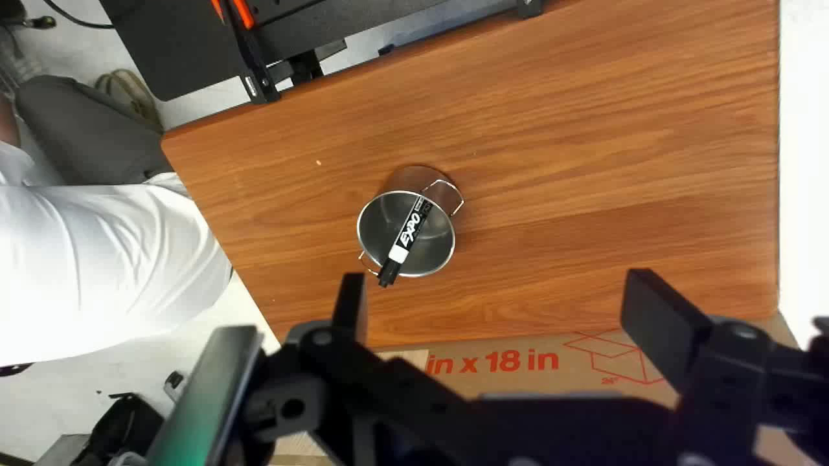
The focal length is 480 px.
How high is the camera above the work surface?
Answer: 0.435 m.
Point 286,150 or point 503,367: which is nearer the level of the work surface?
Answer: Point 286,150.
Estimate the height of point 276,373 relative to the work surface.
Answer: 0.371 m.
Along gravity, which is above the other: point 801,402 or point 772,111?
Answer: Point 801,402.
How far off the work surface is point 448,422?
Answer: 0.385 m.
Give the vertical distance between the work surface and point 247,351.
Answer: 0.372 m.
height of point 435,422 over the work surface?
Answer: 0.385 m.
